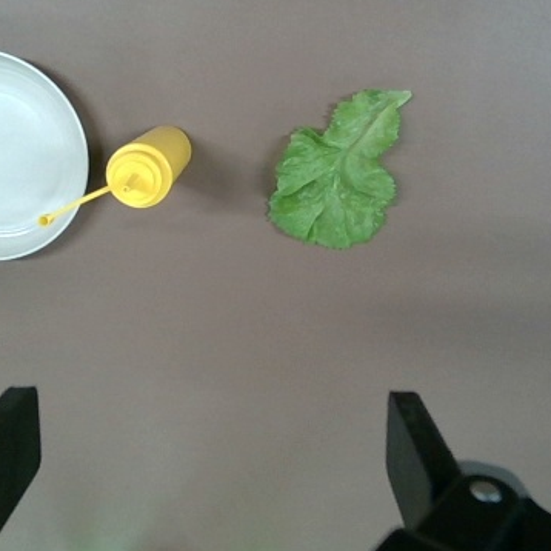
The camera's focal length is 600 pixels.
Current distance from fingertips to the lettuce leaf? A rough figure will do.

412 millimeters

